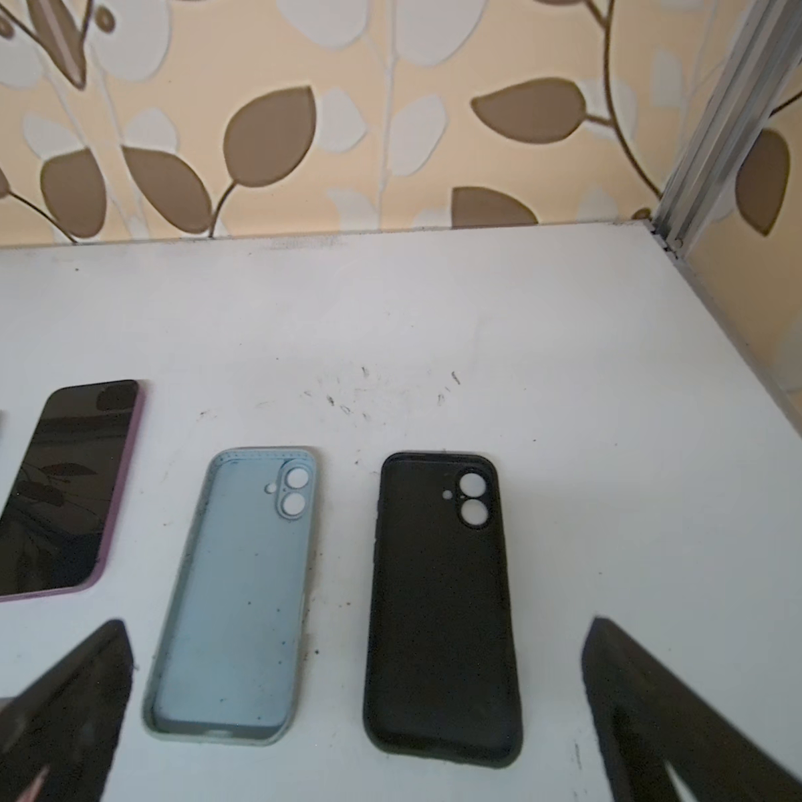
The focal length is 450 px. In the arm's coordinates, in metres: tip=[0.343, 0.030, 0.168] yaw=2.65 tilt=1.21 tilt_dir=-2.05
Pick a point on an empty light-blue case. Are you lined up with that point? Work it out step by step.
Empty light-blue case: at (247, 597)
Going straight down, the gripper lands at: (365, 748)
Offset right in the picture ~ -0.064 m
Offset up in the picture ~ 0.065 m
Picture right, in the arm's axes = (cos(yaw), sin(yaw)) = (cos(2.65), sin(2.65)) = (-0.882, 0.472)
Picture up, in the arm's axes = (-sin(yaw), cos(yaw)) = (-0.472, -0.882)
Move = offset right * picture right + offset up * picture up = -0.064 * (-0.882, 0.472) + 0.065 * (-0.472, -0.882) = (0.026, -0.088) m
New position = tip + move = (0.343, 0.030) + (0.026, -0.088) = (0.369, -0.058) m
Distance to move = sqrt(0.026**2 + (-0.088)**2) = 0.092 m
Lined up (within 0.02 m)? 0.092 >= 0.02, so no
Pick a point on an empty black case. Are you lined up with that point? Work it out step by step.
Empty black case: at (441, 603)
Going straight down, the gripper lands at: (365, 748)
Offset right in the picture ~ 0.044 m
Offset up in the picture ~ 0.058 m
Picture right, in the arm's axes = (cos(yaw), sin(yaw)) = (cos(2.65), sin(2.65)) = (-0.882, 0.472)
Picture up, in the arm's axes = (-sin(yaw), cos(yaw)) = (-0.472, -0.882)
Move = offset right * picture right + offset up * picture up = 0.044 * (-0.882, 0.472) + 0.058 * (-0.472, -0.882) = (-0.066, -0.030) m
New position = tip + move = (0.343, 0.030) + (-0.066, -0.030) = (0.277, 0.000) m
Distance to move = sqrt((-0.066)**2 + (-0.030)**2) = 0.072 m
Lined up (within 0.02 m)? 0.072 >= 0.02, so no
